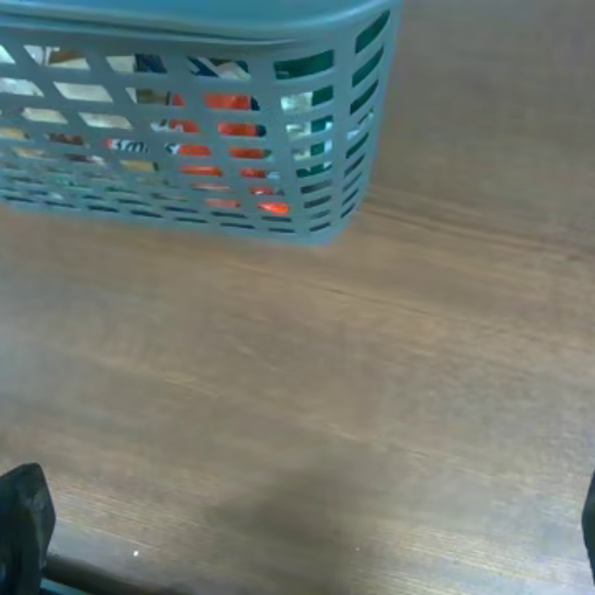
how far is the basket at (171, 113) off the gripper line vertically in the hand cam
Tell me briefly. Should be 4.4cm up.
Quick one: lateral offset from the jaws to the basket? Answer in a sentence. It comes to 7.3cm left.
What depth does the camera see the basket at? Tell me briefly. Somewhere near 25.9cm.
